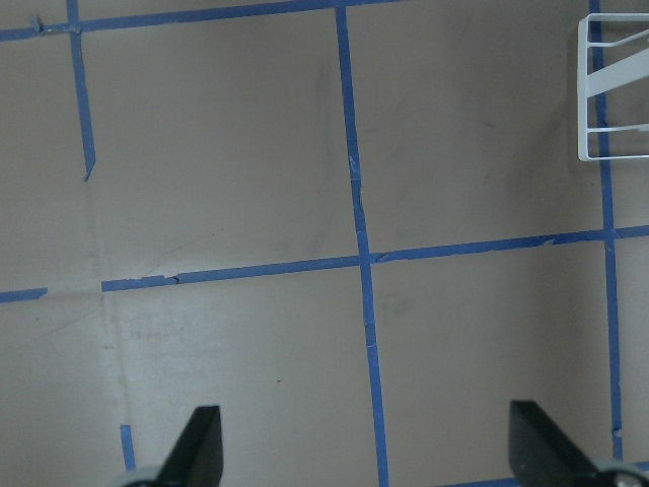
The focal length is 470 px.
1. Find the distance between the point at column 511, row 37 and the camera.
[a] 200 mm
[b] 42 mm
[c] 91 mm
[d] 436 mm
d
2. Depth to the point at column 133, row 285, please.
[a] 219 mm
[b] 446 mm
b
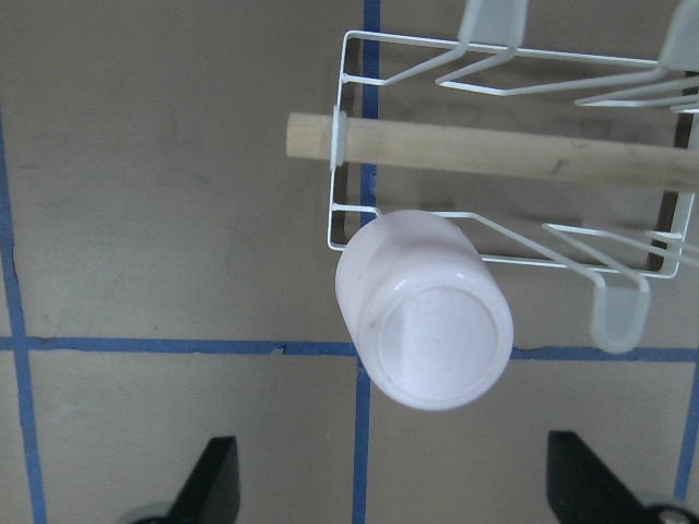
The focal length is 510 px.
3. Find the distance between the point at column 345, row 166 and the camera.
[a] 326 mm
[b] 169 mm
a
4. Depth to the point at column 497, row 415, please.
[a] 362 mm
[b] 660 mm
a
